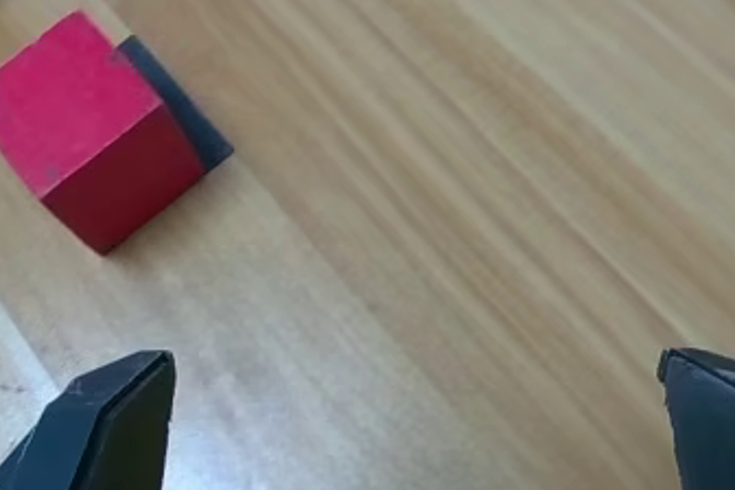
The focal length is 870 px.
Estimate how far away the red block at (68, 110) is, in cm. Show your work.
Physical span ≈ 5.4 cm
Endpoints: (20, 50), (153, 216)
Apparent span = √((153 - 20)² + (216 - 50)²) = 213 px
Distance from the camera = focal length · physical span / apparent span = 870 · 5.4 / 213 = 22.1 cm
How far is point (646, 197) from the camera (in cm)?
23.3
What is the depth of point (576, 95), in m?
0.245
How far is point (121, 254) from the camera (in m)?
0.247
